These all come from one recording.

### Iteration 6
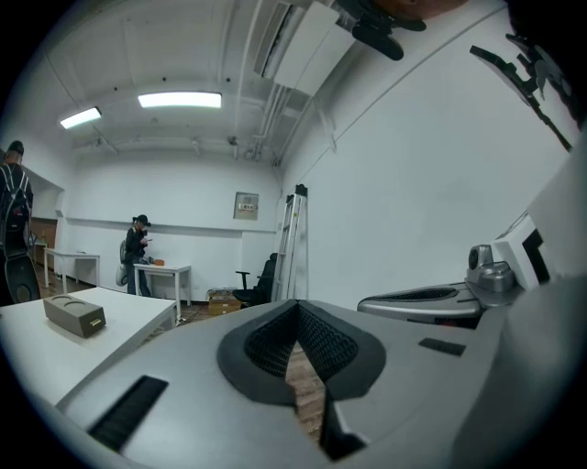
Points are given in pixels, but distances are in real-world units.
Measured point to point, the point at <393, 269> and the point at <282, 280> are 1.11 m apart.

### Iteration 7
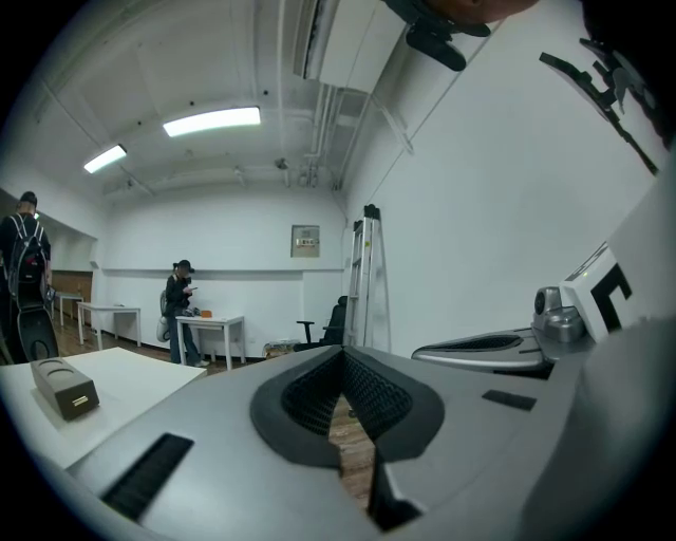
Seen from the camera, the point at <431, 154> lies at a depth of 0.81 m.

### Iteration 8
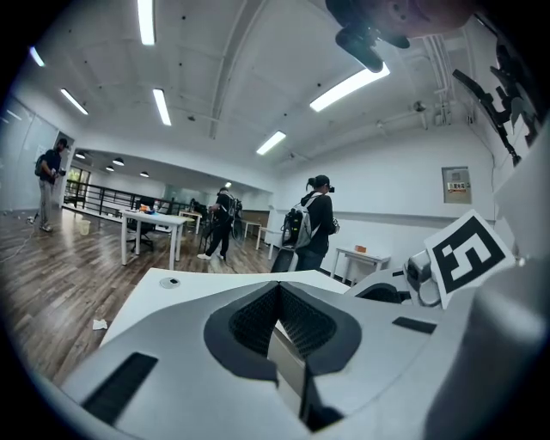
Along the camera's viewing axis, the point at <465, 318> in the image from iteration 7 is 0.67 m out.
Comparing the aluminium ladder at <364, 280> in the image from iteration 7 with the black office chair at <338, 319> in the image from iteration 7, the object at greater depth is the black office chair.
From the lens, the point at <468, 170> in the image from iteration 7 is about 0.59 m away.
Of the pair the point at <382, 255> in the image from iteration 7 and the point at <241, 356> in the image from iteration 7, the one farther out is the point at <241, 356> in the image from iteration 7.
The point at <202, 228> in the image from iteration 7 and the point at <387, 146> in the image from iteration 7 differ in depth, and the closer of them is the point at <387, 146> in the image from iteration 7.
